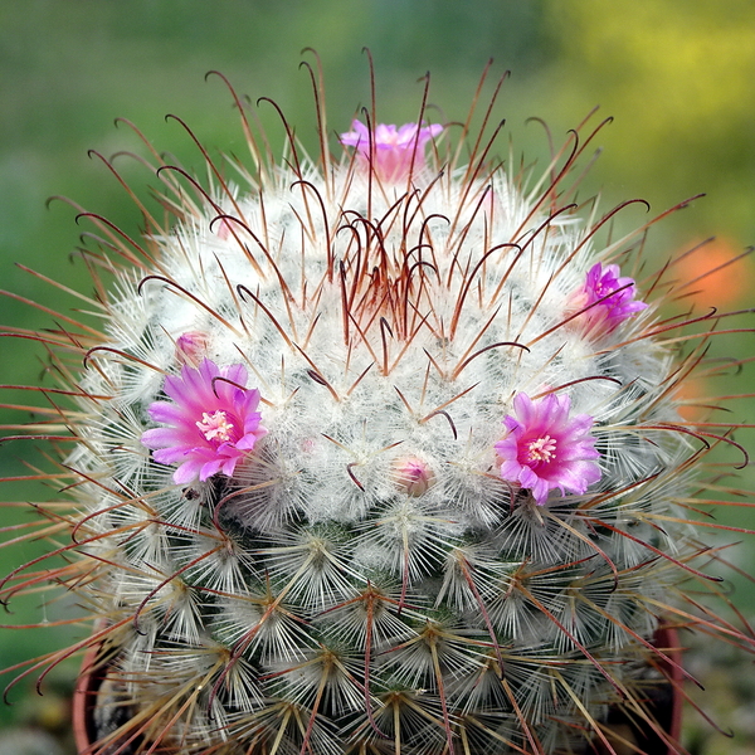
The estimated width of the pink flower at pixel [205, 422] is 0.016 m.
The depth of the pink flower at pixel [205, 422] is 0.152 m.
